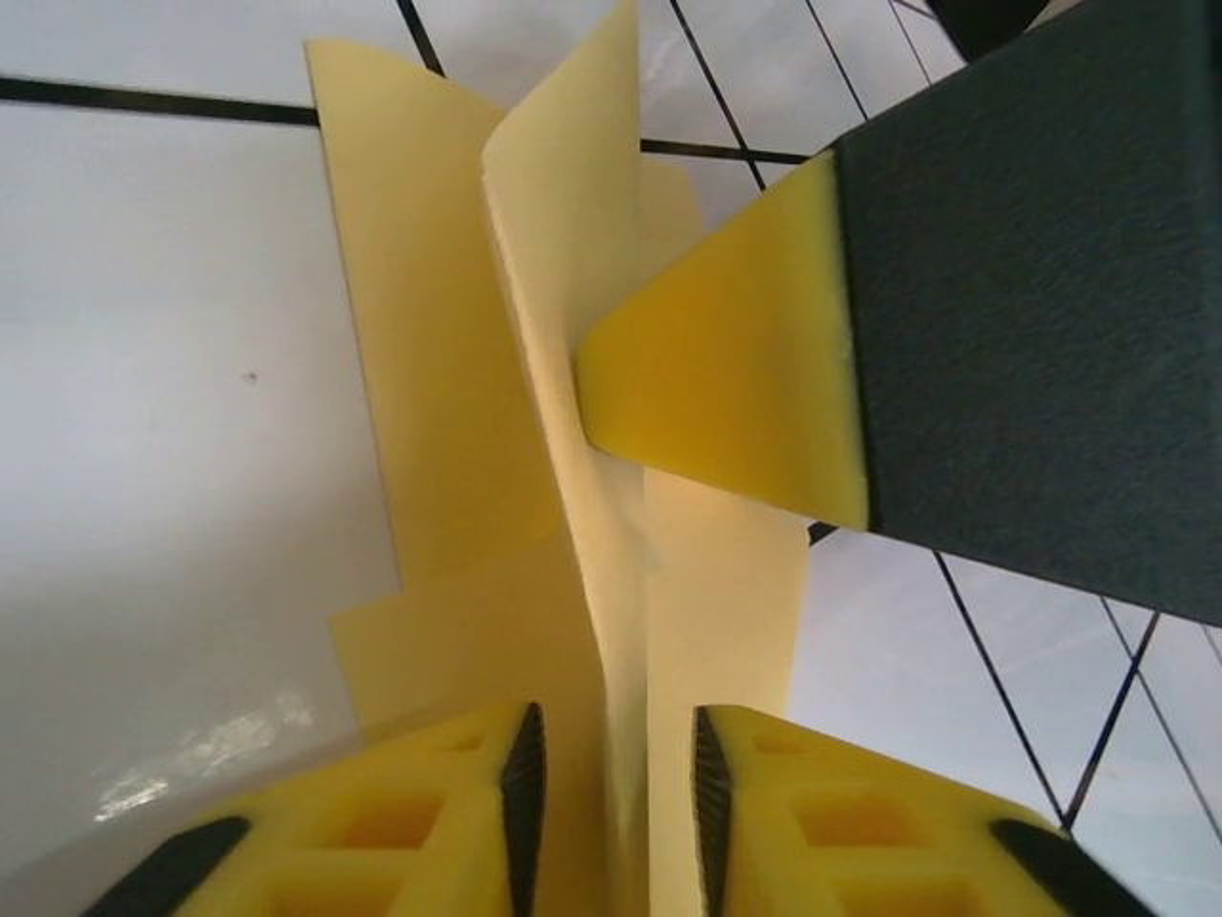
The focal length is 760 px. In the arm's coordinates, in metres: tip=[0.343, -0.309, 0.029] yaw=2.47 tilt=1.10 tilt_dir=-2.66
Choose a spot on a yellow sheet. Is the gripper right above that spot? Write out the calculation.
Yellow sheet: at (579, 581)
Spot straight below the gripper: (529, 753)
Gap right in the picture ≈ 0.008 m
Gap up in the picture ≈ 0.027 m
Picture right, in the arm's axes = (cos(yaw), sin(yaw)) = (cos(2.47), sin(2.47)) = (-0.783, 0.622)
Picture up, in the arm's axes = (-sin(yaw), cos(yaw)) = (-0.622, -0.783)
Move = gap right × picture right + gap up × picture up = 0.008 × (-0.783, 0.622) + 0.027 × (-0.622, -0.783) = (-0.023, -0.016) m
Goal = tip + move = (0.343, -0.309) + (-0.023, -0.016) = (0.320, -0.325) m
Length of the move = √((-0.023)² + (-0.016)²) = 0.028 m
Lined up (within 0.02 m)? 0.028 ≥ 0.02, so no
